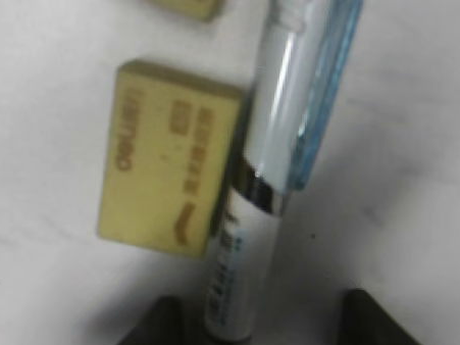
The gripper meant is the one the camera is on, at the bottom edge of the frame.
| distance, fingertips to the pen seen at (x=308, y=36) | 6.9 cm |
